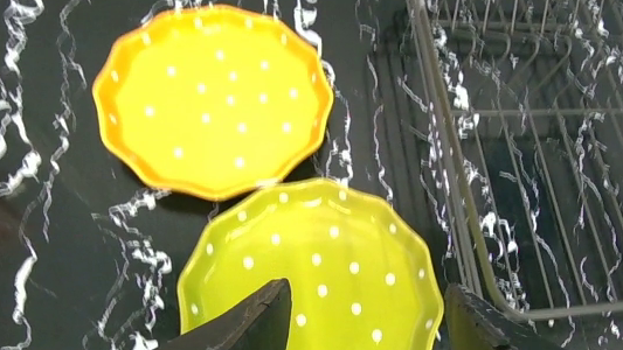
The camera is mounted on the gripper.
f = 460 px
Along the direction of approach, how far does the orange plate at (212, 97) lie ahead of the tips (centimetres)? Round it. -> About 28 cm.
Would you need to slide right to line up with the orange plate? (yes/no) -> No.
